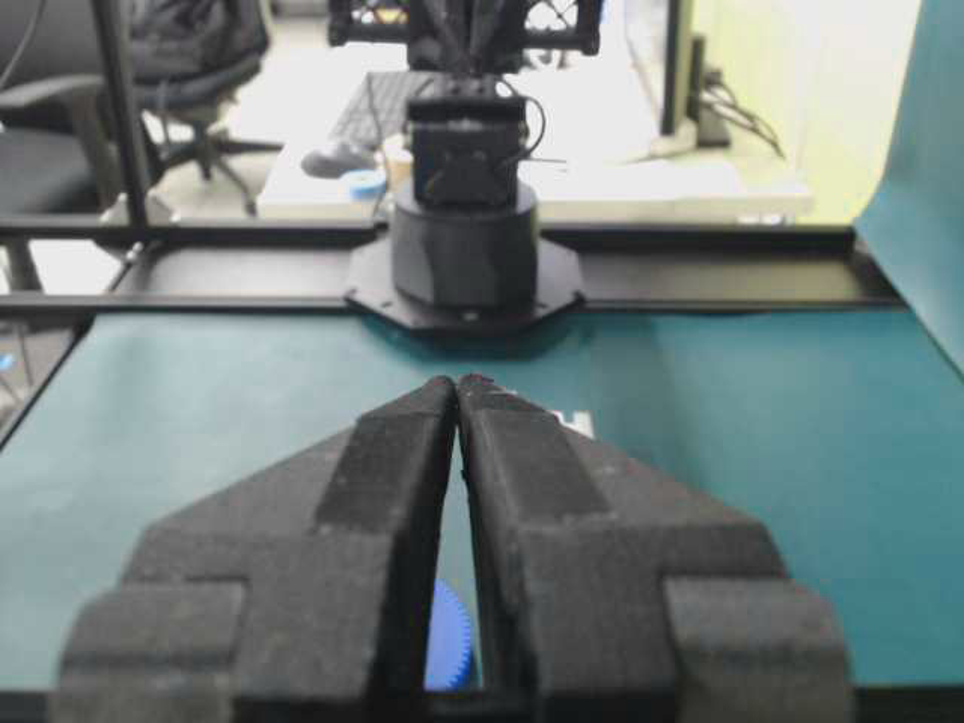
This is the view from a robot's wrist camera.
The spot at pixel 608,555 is 334 mm above the table.
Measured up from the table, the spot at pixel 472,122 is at 184 mm.
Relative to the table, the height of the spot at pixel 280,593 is 334 mm.
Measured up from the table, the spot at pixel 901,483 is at 0 mm.
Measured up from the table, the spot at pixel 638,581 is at 334 mm.
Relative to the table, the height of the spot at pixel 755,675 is 333 mm.
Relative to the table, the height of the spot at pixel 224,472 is 0 mm.
